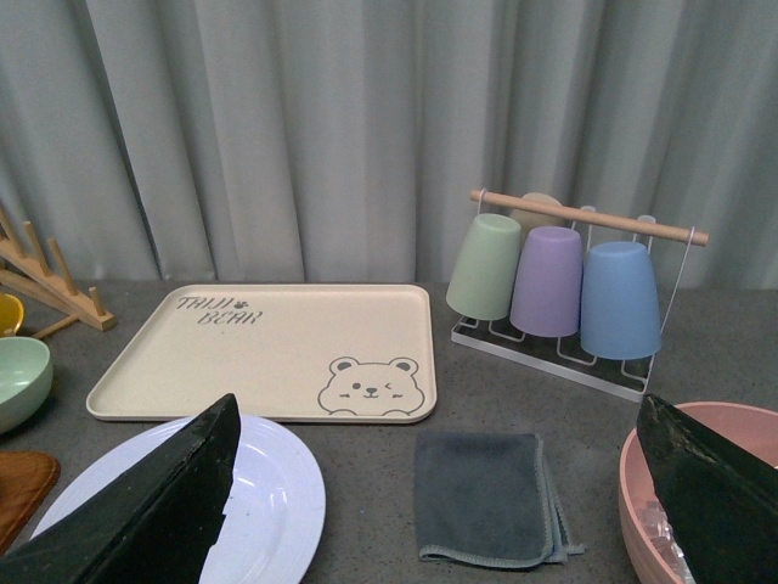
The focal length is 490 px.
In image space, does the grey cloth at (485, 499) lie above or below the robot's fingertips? below
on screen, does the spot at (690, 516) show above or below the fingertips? below
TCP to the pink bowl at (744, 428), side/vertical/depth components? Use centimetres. 27.3 to the right; 21.1 down; 20.3 forward
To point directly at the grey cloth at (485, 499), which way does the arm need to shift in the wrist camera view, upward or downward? down
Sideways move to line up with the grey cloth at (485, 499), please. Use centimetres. 7.3 to the right
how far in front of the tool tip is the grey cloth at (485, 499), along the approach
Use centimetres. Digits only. 19.4
